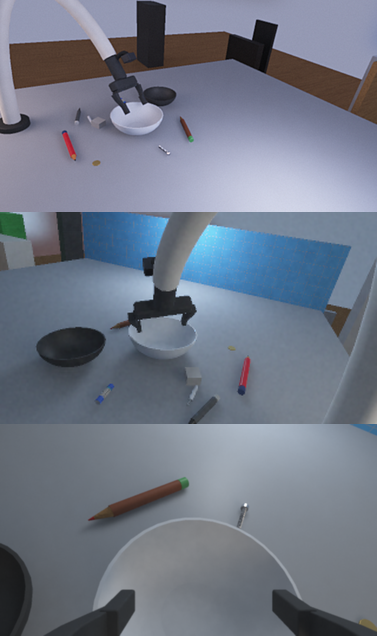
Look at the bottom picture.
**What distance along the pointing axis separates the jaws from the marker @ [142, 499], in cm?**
12.2 cm.

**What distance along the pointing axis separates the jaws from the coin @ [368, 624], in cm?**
7.9 cm.

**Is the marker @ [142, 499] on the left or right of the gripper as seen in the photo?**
Left.

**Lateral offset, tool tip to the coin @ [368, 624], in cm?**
18.9 cm to the right.

